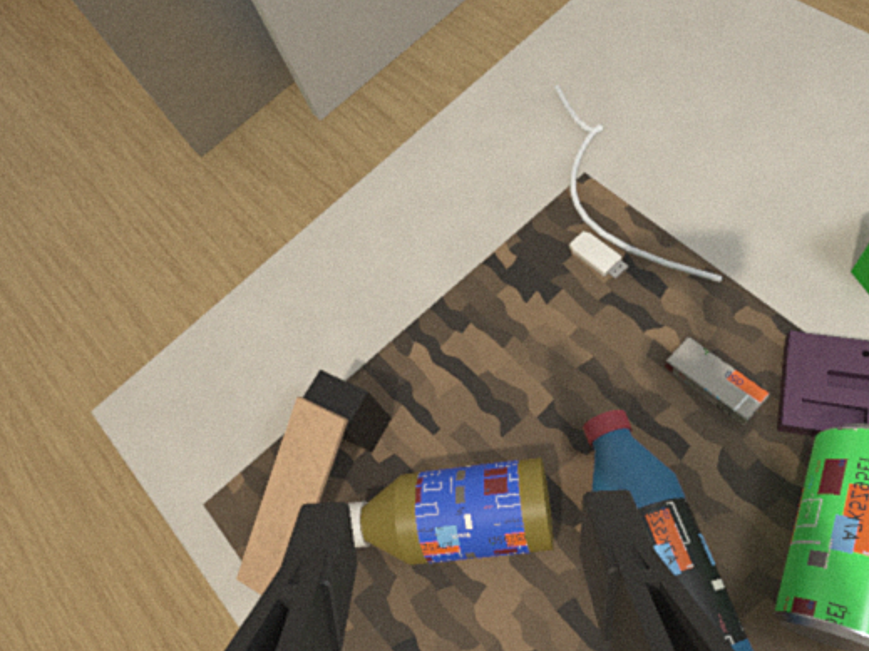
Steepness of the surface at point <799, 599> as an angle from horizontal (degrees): 56
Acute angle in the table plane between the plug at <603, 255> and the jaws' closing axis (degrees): 50
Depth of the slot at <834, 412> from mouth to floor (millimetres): 6
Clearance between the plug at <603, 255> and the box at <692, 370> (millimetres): 75
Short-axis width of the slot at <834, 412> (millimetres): 13
